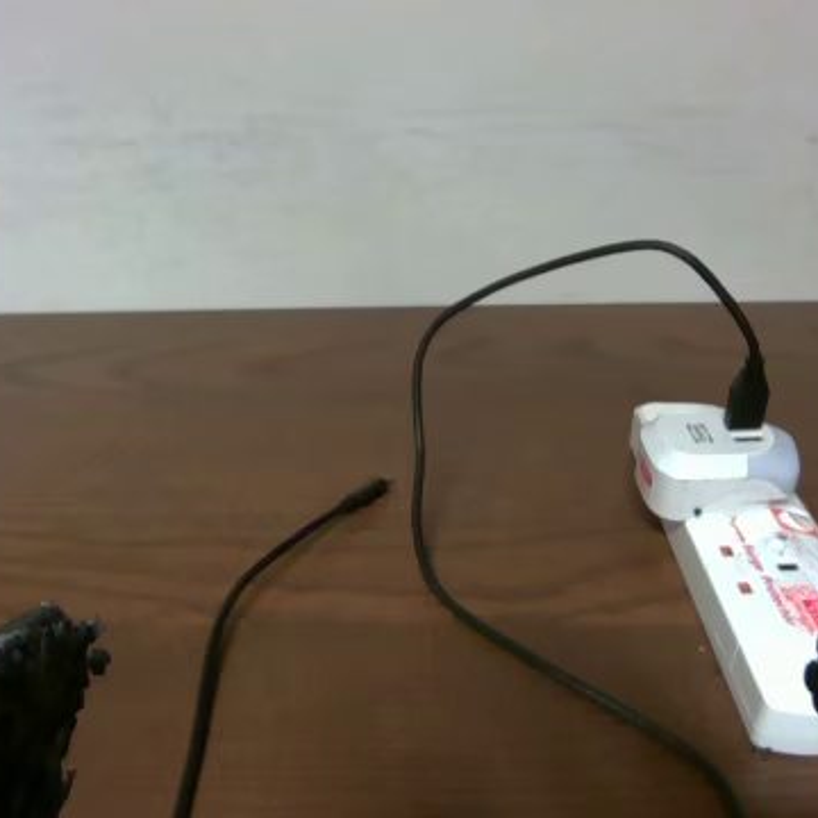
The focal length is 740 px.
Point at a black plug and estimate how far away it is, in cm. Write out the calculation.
Pixel: (746, 407)
Edge pixels: (742, 428), (757, 355)
Apparent size = √((757 − 742)² + (428 − 355)²) = 75 px
Actual size ≈ 3.6 cm
Distance from the camera = focal length × actual size ÷ apparent size = 740 × 3.6 ÷ 75 = 35.5 cm
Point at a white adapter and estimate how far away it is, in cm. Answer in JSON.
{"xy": [766, 576], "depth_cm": 30.8}
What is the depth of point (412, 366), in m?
0.51
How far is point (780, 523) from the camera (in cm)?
33.3
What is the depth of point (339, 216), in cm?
58.5
